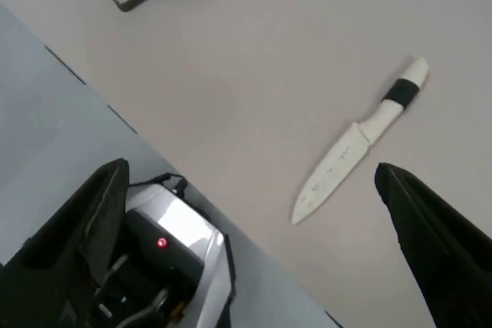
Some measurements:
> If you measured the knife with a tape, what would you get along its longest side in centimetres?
Approximately 21.6 centimetres.
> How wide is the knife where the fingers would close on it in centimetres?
Approximately 2.7 centimetres.
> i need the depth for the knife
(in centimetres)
Approximately 33.3 centimetres.
